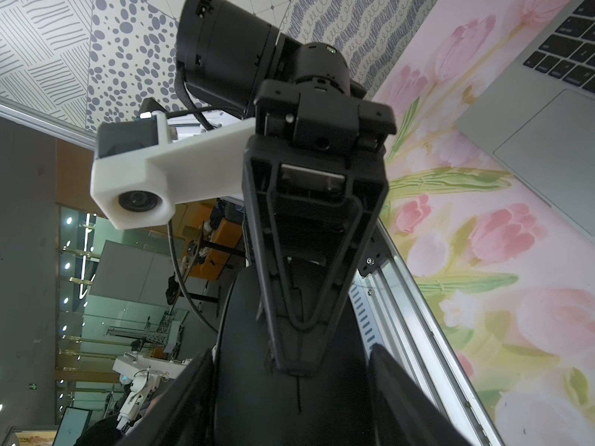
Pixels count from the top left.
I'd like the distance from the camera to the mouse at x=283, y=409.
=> It's roughly 3.2 in from the lens.
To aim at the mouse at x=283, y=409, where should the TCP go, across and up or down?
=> 0.1 in to the left and 0.0 in down.
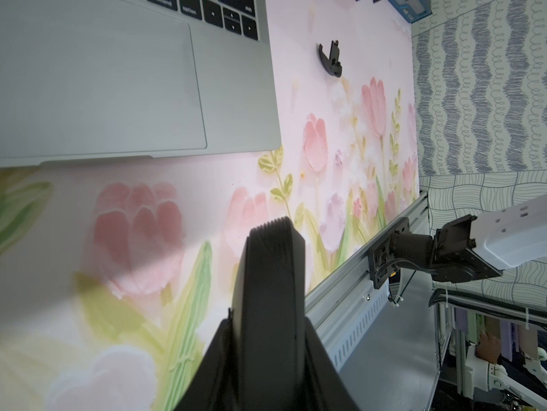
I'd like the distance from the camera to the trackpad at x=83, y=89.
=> It's roughly 5.1 in from the lens.
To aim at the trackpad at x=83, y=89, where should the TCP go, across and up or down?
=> 4.0 in to the left and 3.2 in up.
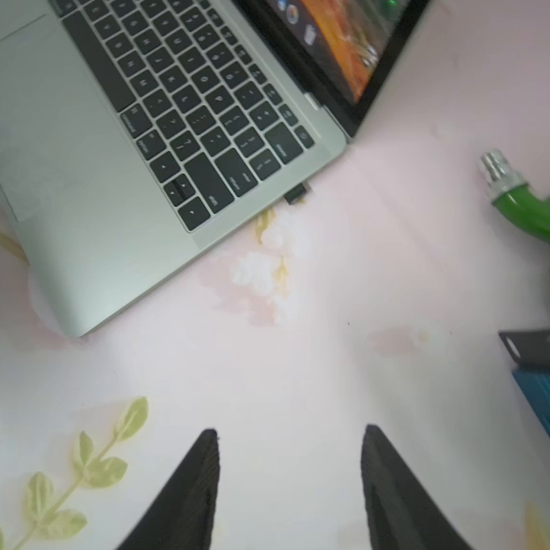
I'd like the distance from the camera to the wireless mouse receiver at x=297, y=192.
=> It's roughly 8.2 in from the lens.
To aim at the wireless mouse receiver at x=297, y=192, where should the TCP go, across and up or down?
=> 0.2 in to the right and 1.3 in up.
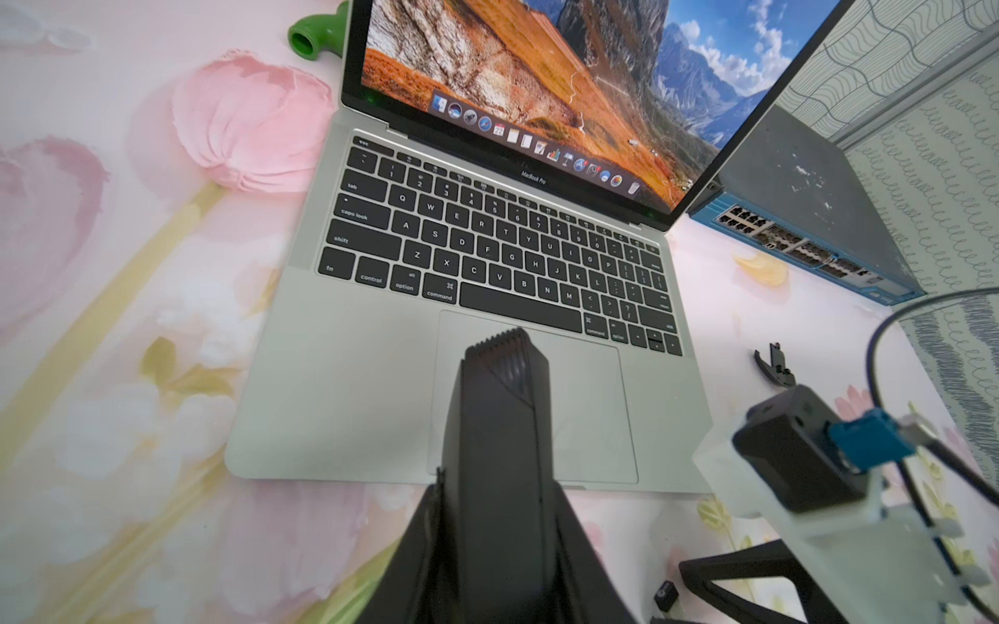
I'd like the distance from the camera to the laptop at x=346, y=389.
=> It's roughly 6.8 in from the lens.
